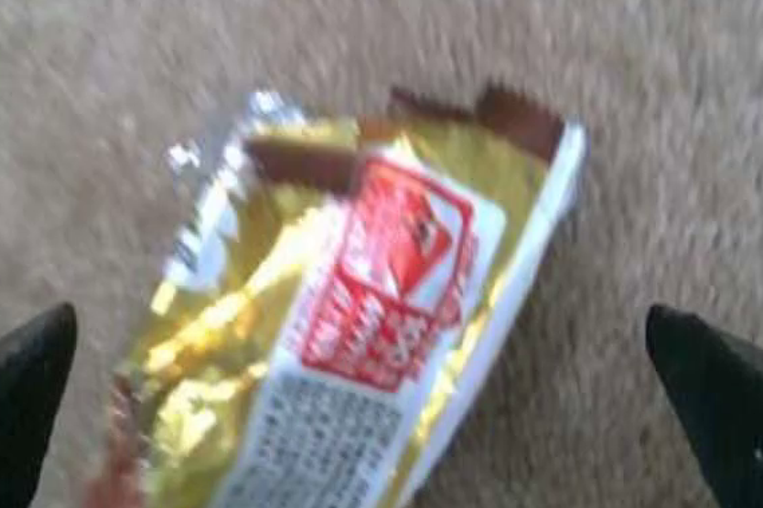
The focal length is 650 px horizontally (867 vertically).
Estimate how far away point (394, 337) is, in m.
0.113
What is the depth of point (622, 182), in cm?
13.3
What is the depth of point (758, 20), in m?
0.128
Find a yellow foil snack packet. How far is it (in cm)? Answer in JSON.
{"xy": [353, 266], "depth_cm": 11.1}
